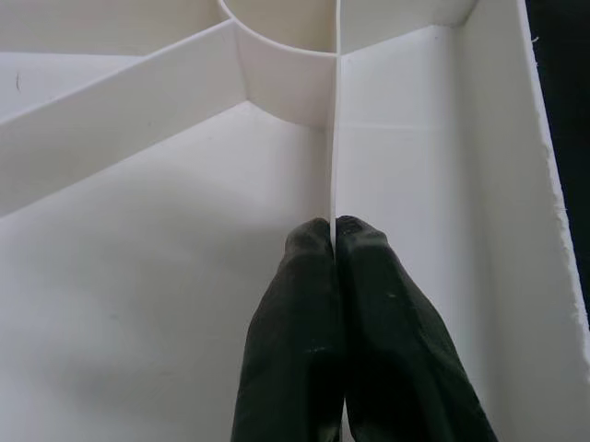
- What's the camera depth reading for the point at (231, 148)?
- 15.9 centimeters
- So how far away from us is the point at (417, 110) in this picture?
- 15.6 centimeters
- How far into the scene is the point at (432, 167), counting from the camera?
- 14.6 centimeters
